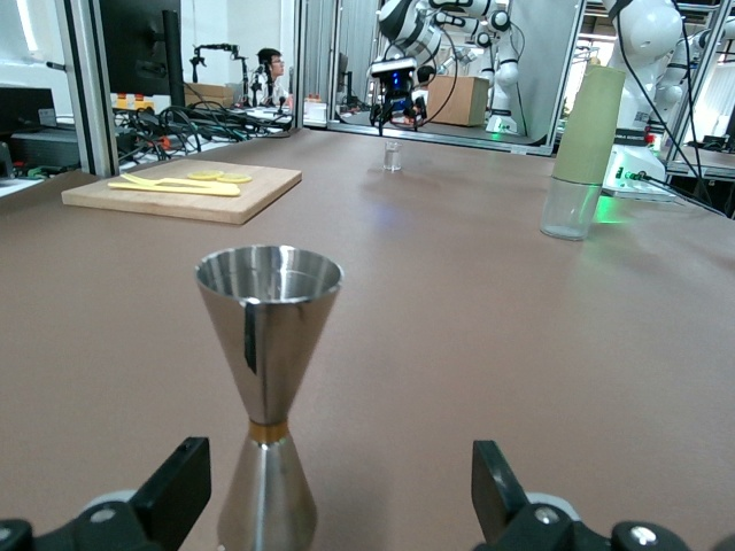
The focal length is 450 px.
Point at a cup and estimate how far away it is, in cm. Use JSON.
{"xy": [570, 206], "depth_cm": 64.2}
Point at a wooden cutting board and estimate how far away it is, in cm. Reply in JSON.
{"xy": [271, 183], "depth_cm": 73.3}
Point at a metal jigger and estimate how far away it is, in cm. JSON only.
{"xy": [261, 327], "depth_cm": 12.9}
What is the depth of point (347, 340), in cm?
33.1
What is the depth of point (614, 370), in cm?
32.8
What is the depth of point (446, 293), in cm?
43.2
